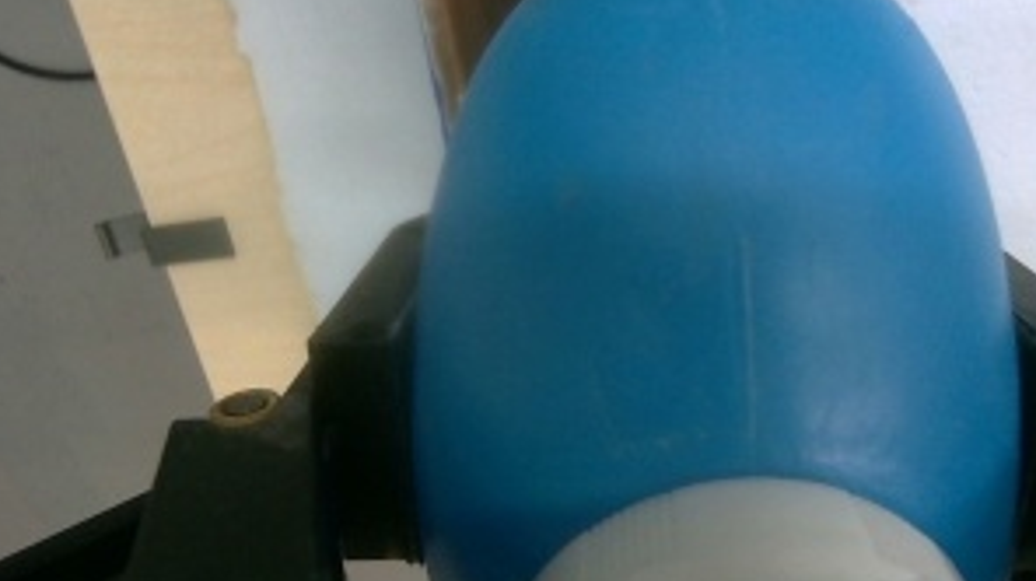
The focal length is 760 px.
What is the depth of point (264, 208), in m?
0.377
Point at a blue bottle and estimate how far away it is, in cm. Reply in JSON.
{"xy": [712, 309], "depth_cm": 6.6}
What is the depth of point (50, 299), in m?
1.113
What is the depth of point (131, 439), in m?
1.201
